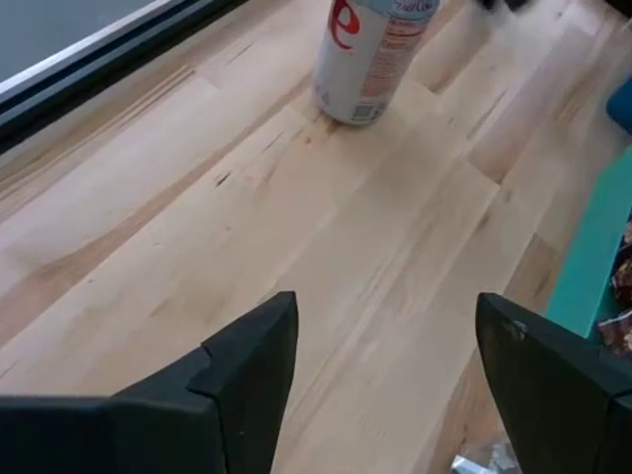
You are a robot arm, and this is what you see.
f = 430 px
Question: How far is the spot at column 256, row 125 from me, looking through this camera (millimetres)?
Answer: 330 millimetres

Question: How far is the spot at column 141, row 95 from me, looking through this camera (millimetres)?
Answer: 320 millimetres

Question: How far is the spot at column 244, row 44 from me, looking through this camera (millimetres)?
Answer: 361 millimetres

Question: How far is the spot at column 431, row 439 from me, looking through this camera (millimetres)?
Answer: 258 millimetres

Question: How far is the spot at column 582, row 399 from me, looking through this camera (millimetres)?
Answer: 63 millimetres

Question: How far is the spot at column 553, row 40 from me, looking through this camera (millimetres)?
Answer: 460 millimetres

